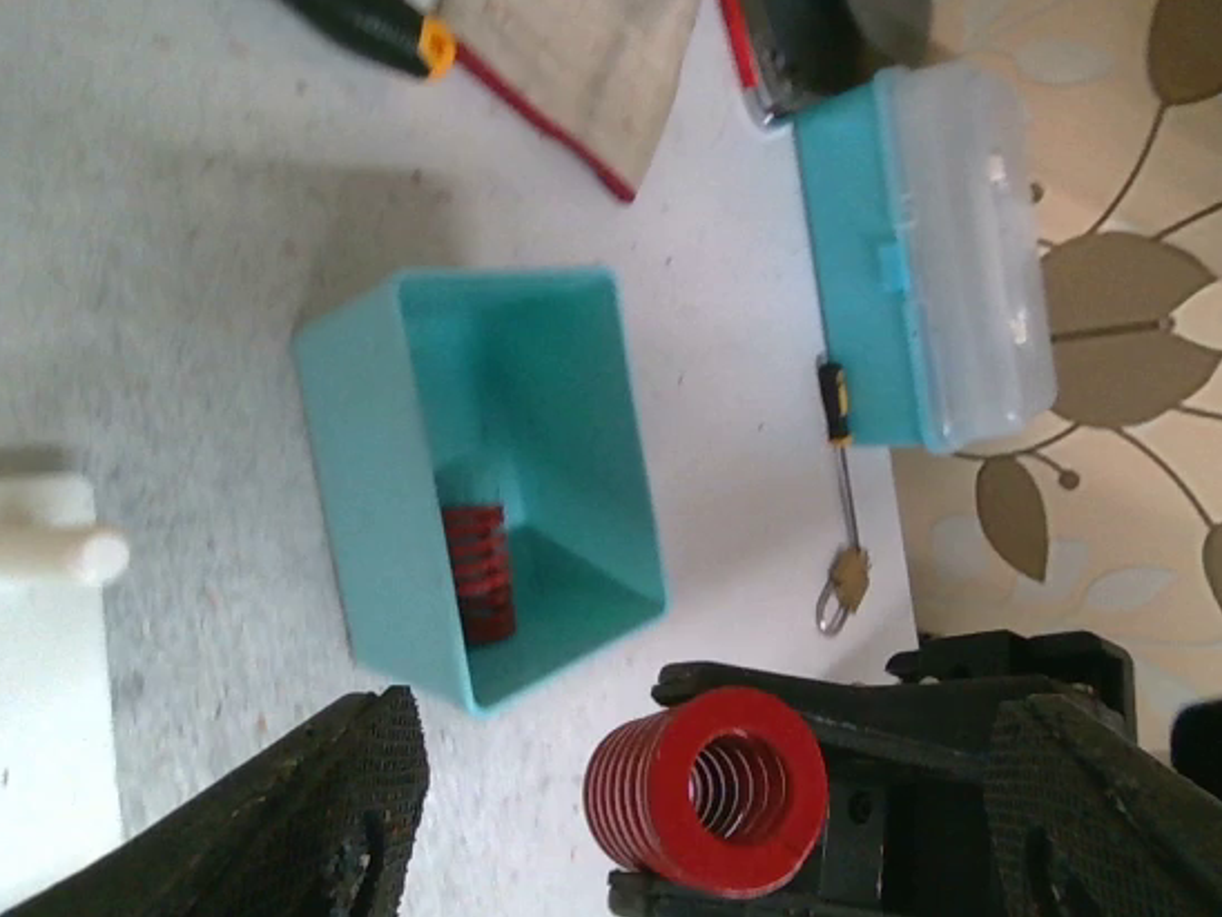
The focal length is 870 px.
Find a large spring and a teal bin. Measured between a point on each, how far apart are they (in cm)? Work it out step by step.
Large spring: at (736, 828), depth: about 12.6 cm
Teal bin: at (460, 387), depth: about 36.9 cm
Gap in the image plane: about 13.4 cm
Depth gap = 36.9 - 12.6 = 24.3 cm
Distance = sqrt(gap in the image plane^2 + depth gap^2) = sqrt(13.4^2 + 24.3^2) = 27.7 cm
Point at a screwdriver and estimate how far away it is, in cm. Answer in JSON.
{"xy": [351, 7], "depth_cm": 31.2}
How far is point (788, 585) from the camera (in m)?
0.574
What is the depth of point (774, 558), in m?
0.562
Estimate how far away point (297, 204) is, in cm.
31.5
